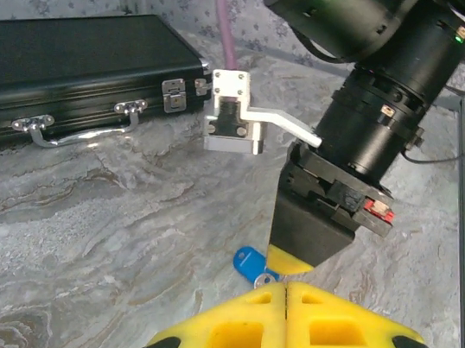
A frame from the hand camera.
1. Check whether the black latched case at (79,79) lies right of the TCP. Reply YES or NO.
NO.
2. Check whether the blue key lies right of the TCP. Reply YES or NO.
NO.
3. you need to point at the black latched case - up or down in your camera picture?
up
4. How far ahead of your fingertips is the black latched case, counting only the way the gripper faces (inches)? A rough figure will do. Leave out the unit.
11
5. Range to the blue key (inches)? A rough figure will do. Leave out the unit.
11
